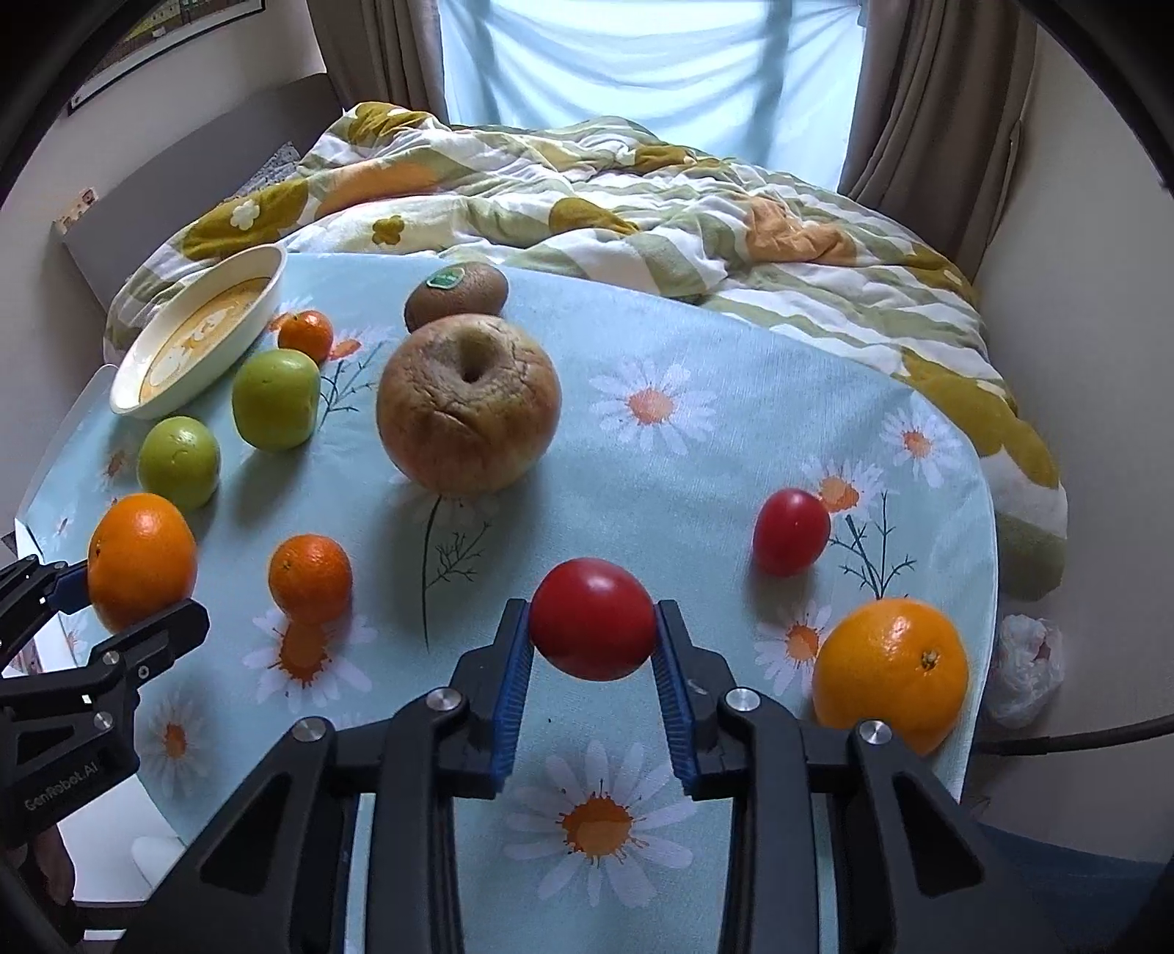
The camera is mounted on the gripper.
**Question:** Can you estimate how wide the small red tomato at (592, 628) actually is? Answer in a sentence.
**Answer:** Edge to edge, the small red tomato at (592, 628) spans 0.032 m.

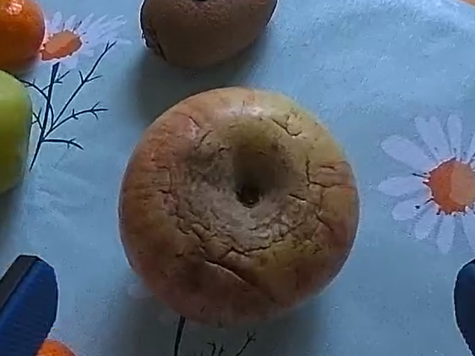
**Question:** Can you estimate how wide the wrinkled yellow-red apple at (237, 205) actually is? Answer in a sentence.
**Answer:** Edge to edge, the wrinkled yellow-red apple at (237, 205) spans 0.068 m.

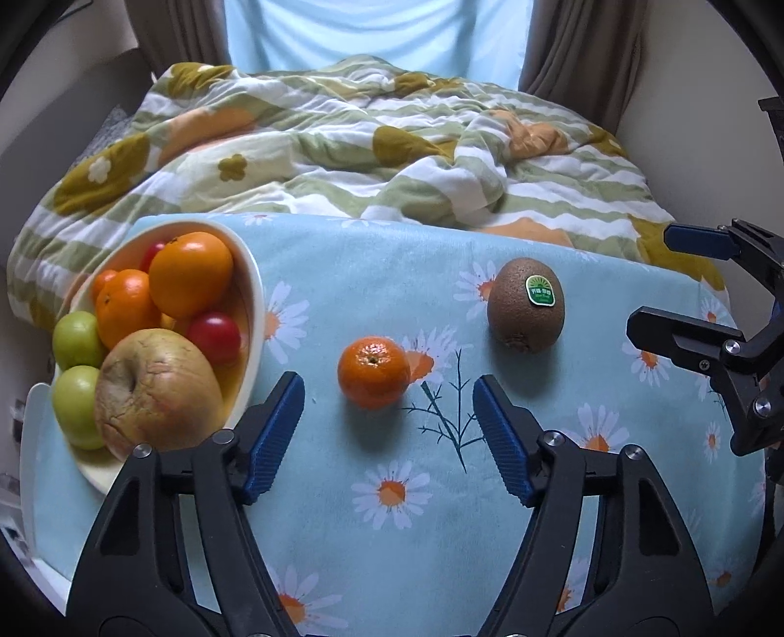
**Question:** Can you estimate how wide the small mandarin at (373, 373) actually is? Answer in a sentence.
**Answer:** Edge to edge, the small mandarin at (373, 373) spans 0.036 m.

